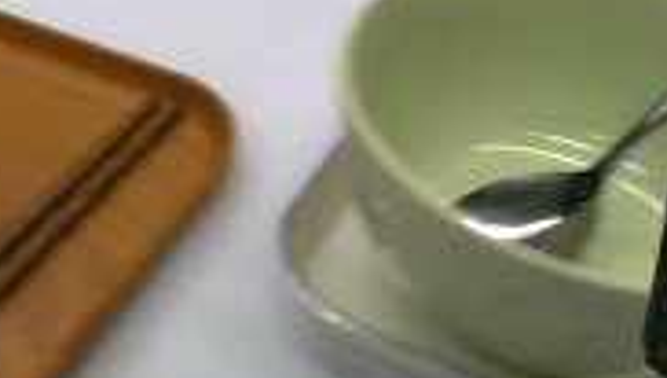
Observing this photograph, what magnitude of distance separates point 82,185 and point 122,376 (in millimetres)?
67

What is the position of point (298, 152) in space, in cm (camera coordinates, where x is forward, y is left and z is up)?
(25.8, 1.2, 1.2)

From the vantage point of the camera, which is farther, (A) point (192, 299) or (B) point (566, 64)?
(B) point (566, 64)

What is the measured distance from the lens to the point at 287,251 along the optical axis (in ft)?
0.67

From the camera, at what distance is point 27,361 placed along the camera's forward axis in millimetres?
190

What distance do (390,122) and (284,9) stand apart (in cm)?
12.1

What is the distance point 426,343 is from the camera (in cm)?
20.4

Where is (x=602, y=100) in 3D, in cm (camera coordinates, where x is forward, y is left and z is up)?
(23.8, -7.7, 2.6)

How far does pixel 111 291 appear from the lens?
7.76 inches

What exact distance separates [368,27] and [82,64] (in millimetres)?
121

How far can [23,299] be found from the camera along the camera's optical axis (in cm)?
20.3

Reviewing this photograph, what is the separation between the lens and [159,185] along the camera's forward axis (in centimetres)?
23.8

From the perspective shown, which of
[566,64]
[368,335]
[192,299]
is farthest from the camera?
[566,64]

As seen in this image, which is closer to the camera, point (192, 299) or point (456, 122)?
point (192, 299)

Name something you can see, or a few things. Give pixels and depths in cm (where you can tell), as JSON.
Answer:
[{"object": "plate", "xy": [426, 346], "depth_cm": 20.3}, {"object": "green bowl", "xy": [606, 148]}]

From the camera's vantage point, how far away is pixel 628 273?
0.22 meters

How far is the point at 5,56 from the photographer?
277mm

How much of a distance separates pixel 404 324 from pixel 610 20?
0.338 ft
